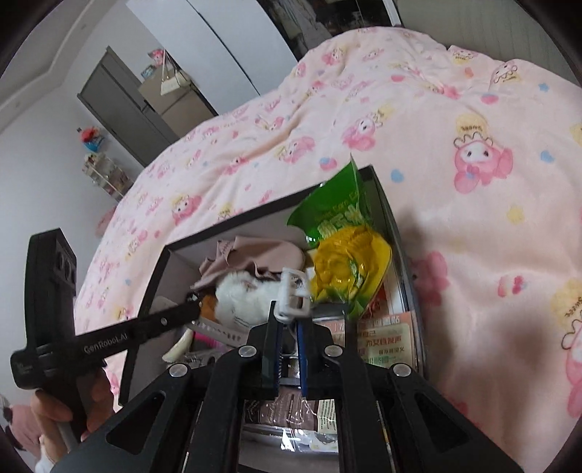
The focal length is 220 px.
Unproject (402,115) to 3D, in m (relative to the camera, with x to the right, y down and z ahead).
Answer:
(0.152, -0.177, 0.234)

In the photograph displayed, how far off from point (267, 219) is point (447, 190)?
19.7cm

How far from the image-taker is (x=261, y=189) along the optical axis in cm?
39.8

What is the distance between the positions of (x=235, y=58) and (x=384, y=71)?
4.568ft

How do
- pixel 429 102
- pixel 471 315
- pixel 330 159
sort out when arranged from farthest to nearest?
pixel 330 159, pixel 429 102, pixel 471 315

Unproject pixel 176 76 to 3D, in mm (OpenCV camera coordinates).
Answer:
(-835, -1286, 1155)

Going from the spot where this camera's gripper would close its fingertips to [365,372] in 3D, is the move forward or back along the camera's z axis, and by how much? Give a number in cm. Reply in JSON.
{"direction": "back", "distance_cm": 6.8}

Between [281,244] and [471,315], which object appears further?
[281,244]

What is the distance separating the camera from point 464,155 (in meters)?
0.17

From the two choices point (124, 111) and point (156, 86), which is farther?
point (124, 111)

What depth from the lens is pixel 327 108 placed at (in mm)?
438

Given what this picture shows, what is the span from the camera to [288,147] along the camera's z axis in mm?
415

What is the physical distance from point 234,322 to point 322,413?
0.356 ft

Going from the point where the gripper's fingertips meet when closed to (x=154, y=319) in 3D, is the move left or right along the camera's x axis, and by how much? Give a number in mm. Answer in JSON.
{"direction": "left", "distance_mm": 105}

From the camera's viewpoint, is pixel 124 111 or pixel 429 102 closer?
pixel 429 102

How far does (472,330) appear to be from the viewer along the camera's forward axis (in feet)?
0.43

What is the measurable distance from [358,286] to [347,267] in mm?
18

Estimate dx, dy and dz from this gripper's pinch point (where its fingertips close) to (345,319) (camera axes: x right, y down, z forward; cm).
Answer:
(4.6, 2.2, 4.6)

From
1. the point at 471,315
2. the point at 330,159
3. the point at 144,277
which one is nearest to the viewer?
the point at 471,315

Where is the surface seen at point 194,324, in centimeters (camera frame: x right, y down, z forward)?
(-8.0, 6.5, 17.2)

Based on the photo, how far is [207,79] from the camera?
1260mm

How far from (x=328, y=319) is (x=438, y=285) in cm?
11.0

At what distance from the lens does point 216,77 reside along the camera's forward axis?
1.25m

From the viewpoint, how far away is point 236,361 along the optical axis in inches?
2.75

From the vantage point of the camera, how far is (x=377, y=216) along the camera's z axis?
0.18 m

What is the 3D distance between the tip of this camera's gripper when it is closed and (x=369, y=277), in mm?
73

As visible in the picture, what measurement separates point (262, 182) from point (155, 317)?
0.32 m
